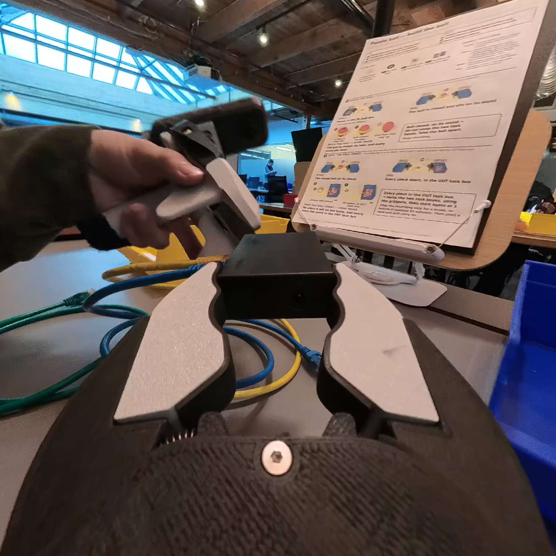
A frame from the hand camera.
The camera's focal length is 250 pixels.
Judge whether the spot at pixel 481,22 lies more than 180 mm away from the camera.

yes

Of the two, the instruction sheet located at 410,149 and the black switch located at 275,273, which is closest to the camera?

the black switch

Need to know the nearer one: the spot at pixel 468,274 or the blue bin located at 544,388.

the blue bin located at 544,388

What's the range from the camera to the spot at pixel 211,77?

4680 mm

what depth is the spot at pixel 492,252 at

326 mm

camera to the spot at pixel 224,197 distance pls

166 mm

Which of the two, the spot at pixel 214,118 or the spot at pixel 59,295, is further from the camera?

the spot at pixel 59,295

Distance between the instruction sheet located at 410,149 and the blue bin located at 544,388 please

359 mm

